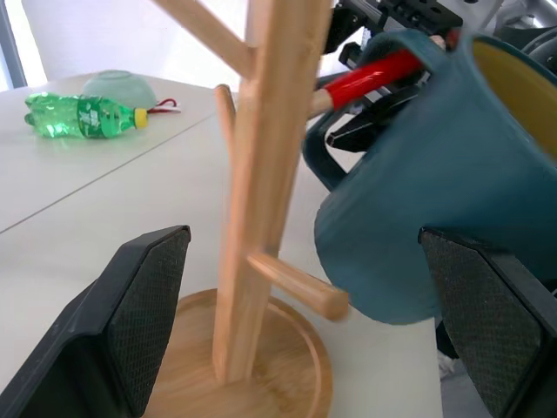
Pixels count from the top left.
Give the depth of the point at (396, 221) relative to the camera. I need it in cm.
11.5 cm
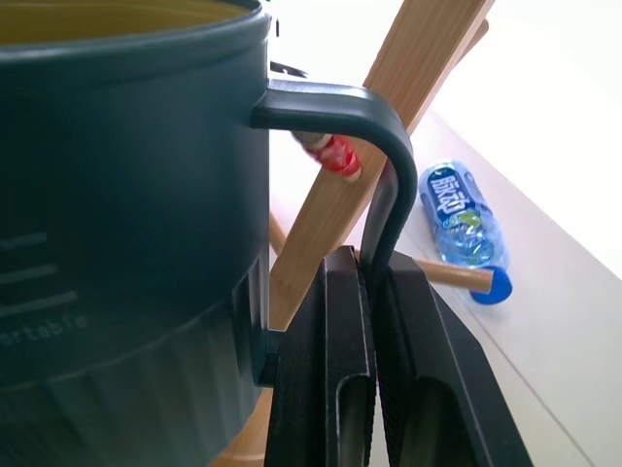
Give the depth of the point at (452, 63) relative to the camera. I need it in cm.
14.5 cm
